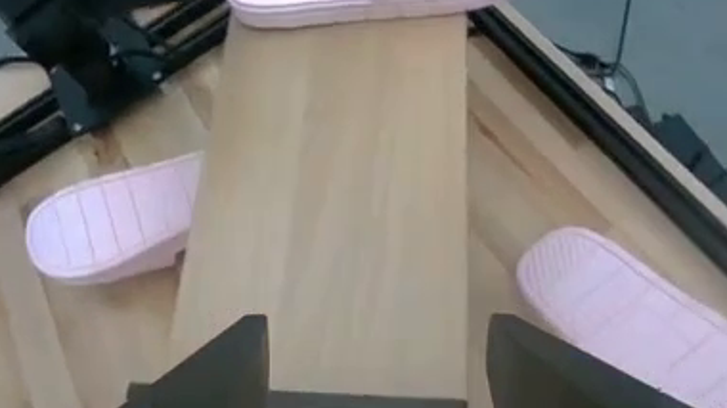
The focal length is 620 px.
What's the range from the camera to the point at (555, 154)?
About 57.6 centimeters from the camera.
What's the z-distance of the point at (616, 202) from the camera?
The camera is 54.3 centimeters from the point at (616, 202).
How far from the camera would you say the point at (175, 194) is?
I'd say 58.4 centimeters.
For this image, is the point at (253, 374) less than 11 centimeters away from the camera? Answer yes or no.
Yes
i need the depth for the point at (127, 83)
I'd say 69.5 centimeters.
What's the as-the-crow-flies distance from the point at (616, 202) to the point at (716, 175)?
roughly 38.4 centimeters
